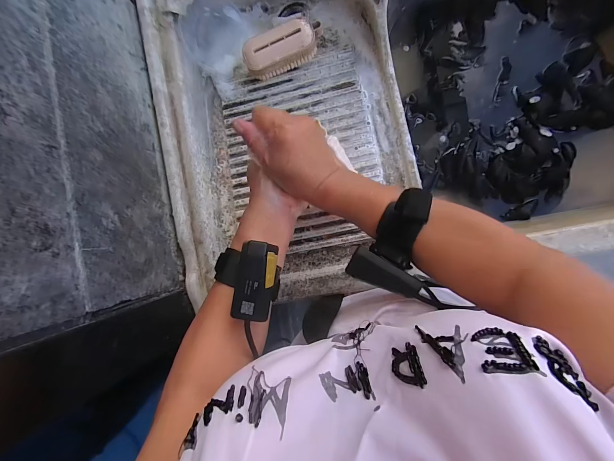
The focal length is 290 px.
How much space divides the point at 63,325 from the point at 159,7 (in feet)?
1.651

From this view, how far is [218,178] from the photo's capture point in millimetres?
512

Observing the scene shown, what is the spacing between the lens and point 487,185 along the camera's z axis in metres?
0.523

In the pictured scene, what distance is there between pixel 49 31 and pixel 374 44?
444 mm

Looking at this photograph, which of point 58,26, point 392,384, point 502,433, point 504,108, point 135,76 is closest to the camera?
point 502,433

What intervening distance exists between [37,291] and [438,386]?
0.323 meters

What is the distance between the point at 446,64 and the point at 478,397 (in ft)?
1.934

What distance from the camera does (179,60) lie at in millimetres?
484

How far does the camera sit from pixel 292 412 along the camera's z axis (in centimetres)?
17.3

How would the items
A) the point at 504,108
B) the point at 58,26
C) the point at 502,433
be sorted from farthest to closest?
the point at 504,108
the point at 58,26
the point at 502,433

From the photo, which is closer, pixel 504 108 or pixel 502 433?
pixel 502 433

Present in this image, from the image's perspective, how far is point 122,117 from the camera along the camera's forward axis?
0.398m

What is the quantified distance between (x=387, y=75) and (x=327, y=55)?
11.4cm

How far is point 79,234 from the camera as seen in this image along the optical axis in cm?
30.3

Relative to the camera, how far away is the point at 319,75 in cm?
50.3

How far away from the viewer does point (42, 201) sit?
0.271m

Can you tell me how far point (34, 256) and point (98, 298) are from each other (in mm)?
76

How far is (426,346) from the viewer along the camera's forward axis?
0.540 ft

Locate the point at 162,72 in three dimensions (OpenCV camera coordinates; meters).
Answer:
(-0.237, -0.258, 0.474)

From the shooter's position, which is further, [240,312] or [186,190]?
[186,190]

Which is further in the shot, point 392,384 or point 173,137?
point 173,137

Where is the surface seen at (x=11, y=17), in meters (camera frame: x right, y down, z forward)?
(-0.281, -0.202, 0.275)

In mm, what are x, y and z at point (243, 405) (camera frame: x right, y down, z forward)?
(-39, 107, 177)
